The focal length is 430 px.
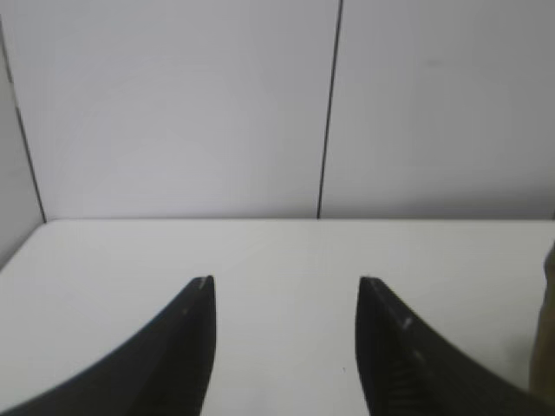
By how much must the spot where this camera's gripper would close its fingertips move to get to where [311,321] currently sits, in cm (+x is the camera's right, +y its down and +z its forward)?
(3.6, 11.0, 35.3)

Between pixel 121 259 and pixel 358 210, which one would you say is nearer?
pixel 121 259

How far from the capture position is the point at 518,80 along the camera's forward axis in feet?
1.942

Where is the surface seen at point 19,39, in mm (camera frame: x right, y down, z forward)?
(-320, -192, 534)

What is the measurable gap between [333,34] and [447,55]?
15.6 cm

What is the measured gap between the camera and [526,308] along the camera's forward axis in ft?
1.657

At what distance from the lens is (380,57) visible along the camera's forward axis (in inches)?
22.31

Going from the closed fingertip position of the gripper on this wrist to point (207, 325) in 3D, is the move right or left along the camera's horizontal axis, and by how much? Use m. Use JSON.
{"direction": "left", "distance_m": 0.020}

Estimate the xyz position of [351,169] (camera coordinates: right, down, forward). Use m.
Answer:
(0.111, -0.037, 0.638)

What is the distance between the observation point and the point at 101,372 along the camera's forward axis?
0.073 metres

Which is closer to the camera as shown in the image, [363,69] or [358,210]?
[363,69]

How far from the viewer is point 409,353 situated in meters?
0.080

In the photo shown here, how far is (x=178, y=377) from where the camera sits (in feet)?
0.272

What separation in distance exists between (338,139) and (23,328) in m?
0.448

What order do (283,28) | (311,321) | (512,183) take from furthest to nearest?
(512,183), (283,28), (311,321)

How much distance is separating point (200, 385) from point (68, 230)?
23.73 inches

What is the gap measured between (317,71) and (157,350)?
0.533 meters

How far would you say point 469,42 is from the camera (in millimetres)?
566

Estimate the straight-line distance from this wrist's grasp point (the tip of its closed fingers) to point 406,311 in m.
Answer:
0.036

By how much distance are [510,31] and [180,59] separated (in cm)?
43.1

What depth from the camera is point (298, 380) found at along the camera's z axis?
0.402m

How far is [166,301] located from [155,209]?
0.190m

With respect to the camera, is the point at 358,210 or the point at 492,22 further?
the point at 358,210

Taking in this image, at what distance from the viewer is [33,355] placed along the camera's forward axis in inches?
16.62

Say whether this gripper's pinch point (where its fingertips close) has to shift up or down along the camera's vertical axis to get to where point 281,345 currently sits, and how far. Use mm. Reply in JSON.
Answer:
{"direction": "down", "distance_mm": 124}

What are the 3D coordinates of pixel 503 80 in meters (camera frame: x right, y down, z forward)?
(0.310, -0.156, 0.591)

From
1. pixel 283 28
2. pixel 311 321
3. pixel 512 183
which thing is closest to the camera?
pixel 311 321
